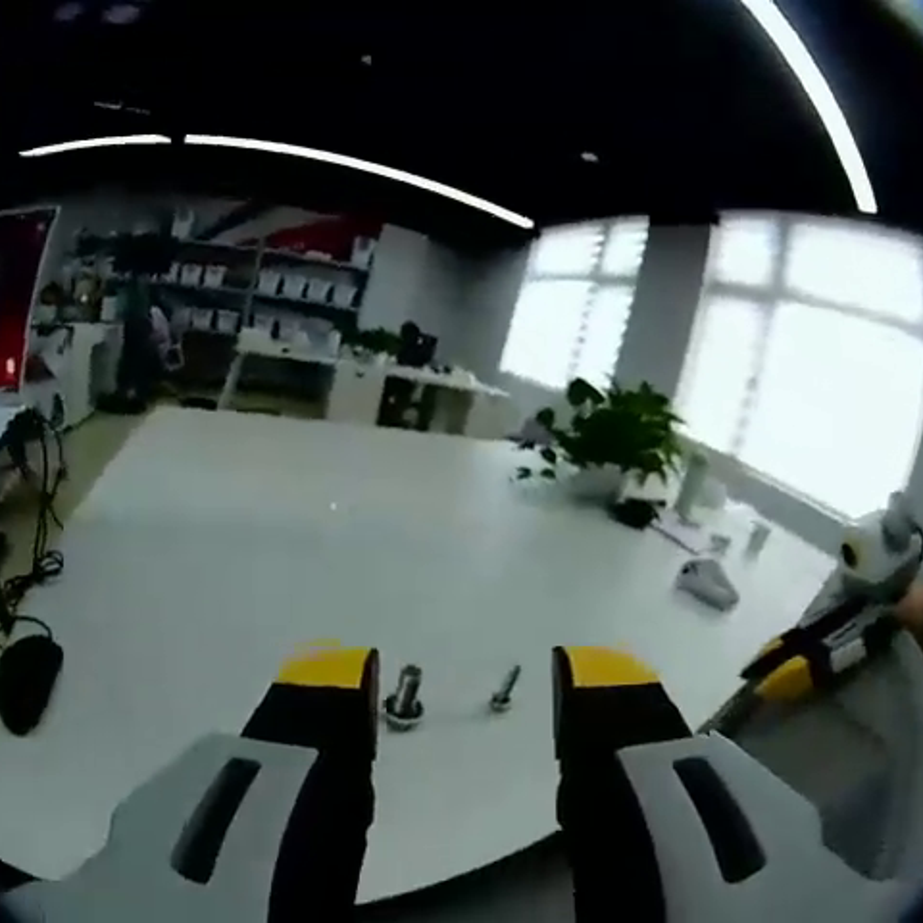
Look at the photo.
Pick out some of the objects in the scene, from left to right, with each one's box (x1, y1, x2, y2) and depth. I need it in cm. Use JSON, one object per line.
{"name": "white desk", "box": [217, 337, 515, 438], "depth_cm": 401.5}
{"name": "green potted plant", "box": [342, 327, 402, 358], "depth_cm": 370.2}
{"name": "small metal screw", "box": [383, 665, 423, 731], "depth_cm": 31.4}
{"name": "metal bolt", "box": [392, 665, 421, 717], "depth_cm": 31.2}
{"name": "green potted plant", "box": [517, 379, 683, 500], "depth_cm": 103.7}

